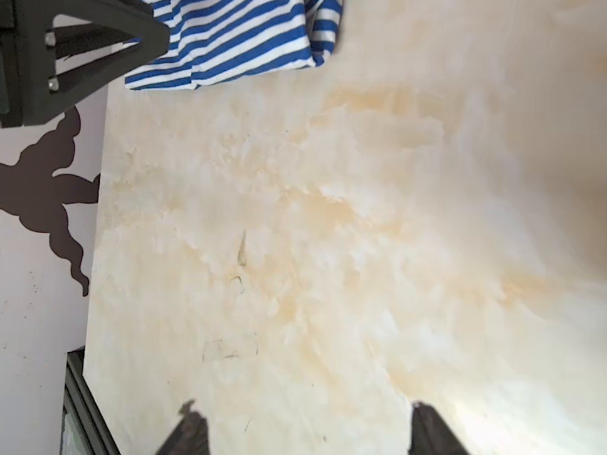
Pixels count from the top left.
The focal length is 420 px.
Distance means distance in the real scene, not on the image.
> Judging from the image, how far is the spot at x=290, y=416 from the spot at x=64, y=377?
Roughly 48.0cm.
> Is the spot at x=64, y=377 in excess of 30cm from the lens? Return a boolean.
True
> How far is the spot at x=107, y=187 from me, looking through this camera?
Roughly 45.7cm.
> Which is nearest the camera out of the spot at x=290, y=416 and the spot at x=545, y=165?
The spot at x=545, y=165.
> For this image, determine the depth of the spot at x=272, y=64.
Roughly 22.2cm.
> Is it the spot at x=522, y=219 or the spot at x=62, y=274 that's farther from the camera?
The spot at x=62, y=274.
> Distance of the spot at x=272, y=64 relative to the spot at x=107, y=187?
Roughly 30.8cm.
